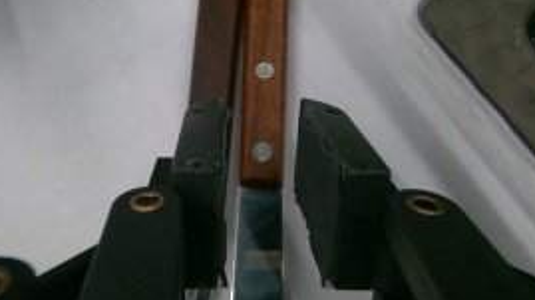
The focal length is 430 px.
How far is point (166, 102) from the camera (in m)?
0.151
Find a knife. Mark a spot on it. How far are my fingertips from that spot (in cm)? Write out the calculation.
Where the fingertips would meet: at (252, 126), depth ≈ 11.2 cm
Knife: at (257, 265), depth ≈ 12.0 cm
Ahead = object depth - fingertip depth = 12.0 - 11.2 = 0.8 cm
Right of the fingertips ≈ 0.2 cm
Down from the fingertips ≈ 3.9 cm
Straight-line distance = √(ahead² + right² + down²) = √(0.8² + 0.2² + 3.9²) = 4.0 cm
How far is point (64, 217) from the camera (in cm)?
13.7
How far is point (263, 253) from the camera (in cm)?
12.1
